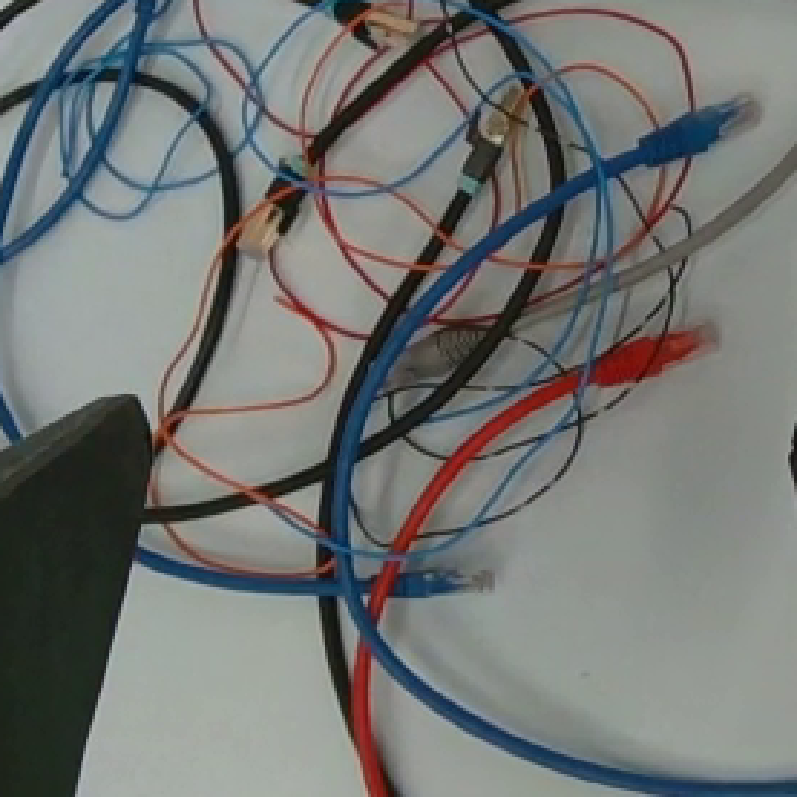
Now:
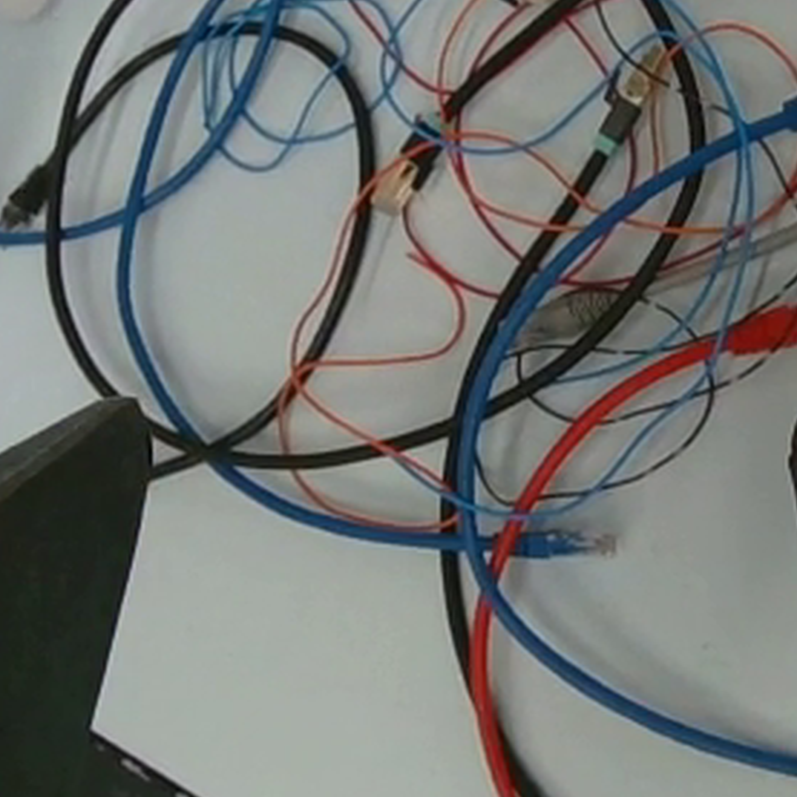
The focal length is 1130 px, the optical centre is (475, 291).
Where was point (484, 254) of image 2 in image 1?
[353, 296]
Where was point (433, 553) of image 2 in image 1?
[310, 600]
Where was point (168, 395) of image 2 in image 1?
hidden
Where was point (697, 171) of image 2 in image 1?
[558, 207]
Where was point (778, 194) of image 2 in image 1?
[636, 228]
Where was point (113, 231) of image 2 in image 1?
out of view
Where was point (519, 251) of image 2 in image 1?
[387, 292]
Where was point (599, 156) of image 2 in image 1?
[463, 196]
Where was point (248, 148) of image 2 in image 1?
[109, 196]
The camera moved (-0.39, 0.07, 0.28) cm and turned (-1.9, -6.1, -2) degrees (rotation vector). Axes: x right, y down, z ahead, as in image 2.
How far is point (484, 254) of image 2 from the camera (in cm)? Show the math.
In image 1: (353, 296)
Lens distortion: small
Without the rotation = (353, 296) rotated by (1.9, 6.1, 2) degrees = (474, 256)
Disparity in x = 474 − 484 = -10 px
Pixels from centre = 474 − 475 = -1 px
Depth = (focal length × move right − pixels from centre × move ahead) ÷ disparity = (1130 × (-0.39) − (-1) × 0.28) ÷ (-10) = (-440.7 − (-0.28)) ÷ (-10) = -440.42 ÷ (-10) = 44.0 cm
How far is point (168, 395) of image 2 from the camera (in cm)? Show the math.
In image 1: hidden, so can't triangulate
Depth by eye ≈ 47.7 cm
